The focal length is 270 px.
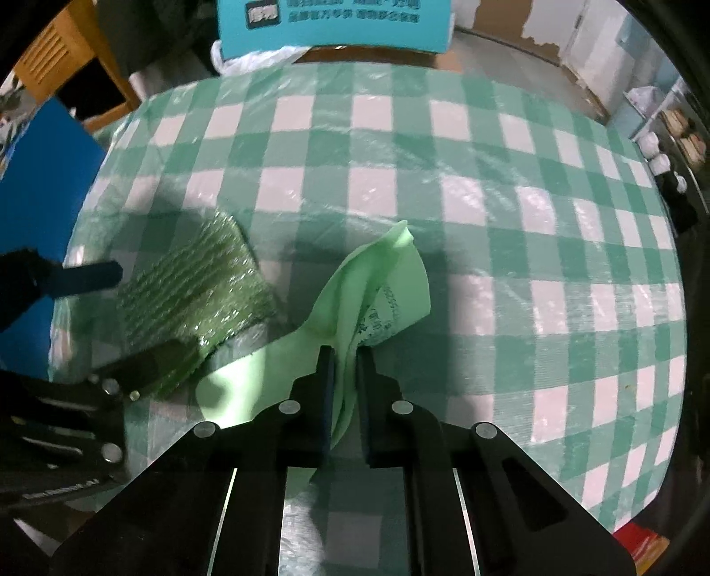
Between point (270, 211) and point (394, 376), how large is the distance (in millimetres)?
119

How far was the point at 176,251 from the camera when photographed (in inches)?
5.78

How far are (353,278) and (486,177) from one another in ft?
0.407

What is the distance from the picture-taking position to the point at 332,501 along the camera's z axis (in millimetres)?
109

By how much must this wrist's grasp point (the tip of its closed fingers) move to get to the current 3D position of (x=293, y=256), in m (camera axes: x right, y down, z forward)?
(-0.030, -0.053, 0.024)

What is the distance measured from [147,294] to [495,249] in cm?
21.8

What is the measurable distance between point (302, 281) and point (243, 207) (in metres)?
0.064

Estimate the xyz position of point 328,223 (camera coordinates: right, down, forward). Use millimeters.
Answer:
(-9, -37, 157)

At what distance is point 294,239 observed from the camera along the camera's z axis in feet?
0.511

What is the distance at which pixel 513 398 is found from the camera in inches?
4.93

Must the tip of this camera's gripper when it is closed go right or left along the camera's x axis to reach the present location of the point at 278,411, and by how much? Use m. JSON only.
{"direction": "left", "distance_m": 0.020}

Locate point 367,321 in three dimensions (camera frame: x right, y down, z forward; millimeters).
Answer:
(10, 14, 112)

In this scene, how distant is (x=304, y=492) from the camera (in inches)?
4.40

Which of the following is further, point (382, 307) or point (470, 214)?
point (470, 214)

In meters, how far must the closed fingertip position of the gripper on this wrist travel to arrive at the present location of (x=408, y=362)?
0.034

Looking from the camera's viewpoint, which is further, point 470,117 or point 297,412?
point 470,117

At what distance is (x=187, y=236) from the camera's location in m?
0.155

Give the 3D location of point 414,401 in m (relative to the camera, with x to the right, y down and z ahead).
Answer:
(0.037, 0.060, 0.130)

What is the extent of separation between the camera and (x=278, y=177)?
0.165 meters

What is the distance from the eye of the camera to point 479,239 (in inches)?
5.94

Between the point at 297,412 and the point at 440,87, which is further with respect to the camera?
the point at 440,87

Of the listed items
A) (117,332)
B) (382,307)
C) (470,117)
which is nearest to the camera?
(382,307)

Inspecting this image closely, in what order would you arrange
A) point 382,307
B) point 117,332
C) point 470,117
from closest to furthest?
point 382,307 → point 117,332 → point 470,117

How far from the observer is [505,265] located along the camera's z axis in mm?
146

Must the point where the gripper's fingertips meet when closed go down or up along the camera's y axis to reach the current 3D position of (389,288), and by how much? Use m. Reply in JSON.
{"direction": "up", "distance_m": 0.036}

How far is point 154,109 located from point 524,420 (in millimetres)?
387

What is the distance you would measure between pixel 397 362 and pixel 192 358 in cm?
11.1
